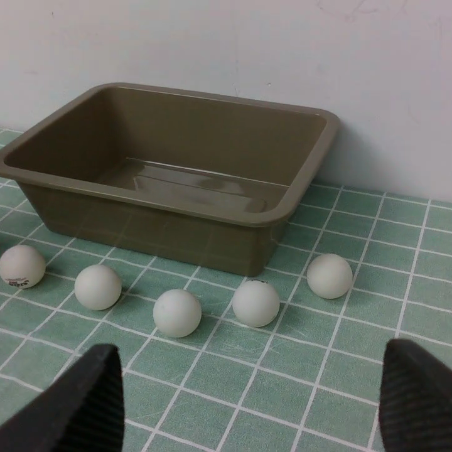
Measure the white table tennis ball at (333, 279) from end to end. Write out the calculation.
True span ≈ 4.0 cm
Opposite edges: (313, 260), (346, 292)
Apparent span = √((346 - 313)² + (292 - 260)²) = 46 px
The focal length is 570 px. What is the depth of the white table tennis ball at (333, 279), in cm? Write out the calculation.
Distance = focal length × true span / apparent span = 570 × 4.0 / 46 = 49.6 cm
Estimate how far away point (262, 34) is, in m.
0.61
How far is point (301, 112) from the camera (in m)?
0.62
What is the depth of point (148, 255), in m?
0.57
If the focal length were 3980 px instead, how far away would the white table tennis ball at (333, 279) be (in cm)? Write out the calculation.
Distance = focal length × true span / apparent span = 3980 × 4.0 / 46 = 346.1 cm
